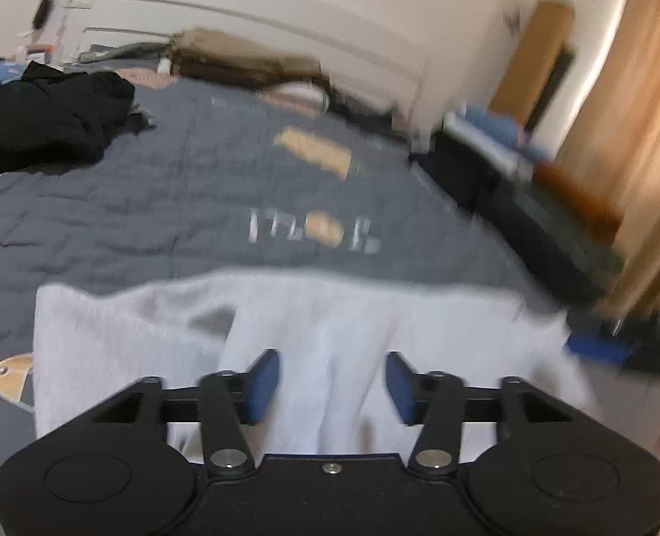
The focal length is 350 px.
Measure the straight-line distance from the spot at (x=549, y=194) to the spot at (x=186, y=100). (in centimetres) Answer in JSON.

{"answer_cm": 93}

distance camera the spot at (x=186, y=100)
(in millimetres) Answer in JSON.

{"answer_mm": 813}

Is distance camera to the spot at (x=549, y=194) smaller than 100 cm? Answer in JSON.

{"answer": true}

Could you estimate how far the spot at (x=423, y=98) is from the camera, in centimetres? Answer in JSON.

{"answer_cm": 178}

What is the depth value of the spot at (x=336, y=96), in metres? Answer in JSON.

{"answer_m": 1.42}

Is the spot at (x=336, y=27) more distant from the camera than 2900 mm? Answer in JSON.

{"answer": false}

